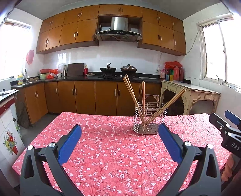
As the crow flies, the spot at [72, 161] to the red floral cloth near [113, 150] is 14.9 cm.
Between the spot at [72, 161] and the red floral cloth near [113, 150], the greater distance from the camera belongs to the red floral cloth near [113, 150].
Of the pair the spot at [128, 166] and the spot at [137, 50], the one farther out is the spot at [137, 50].
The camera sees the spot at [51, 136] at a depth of 30.1 cm.
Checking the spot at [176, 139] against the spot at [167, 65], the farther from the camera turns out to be the spot at [167, 65].
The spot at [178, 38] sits 147.2 cm from the camera.
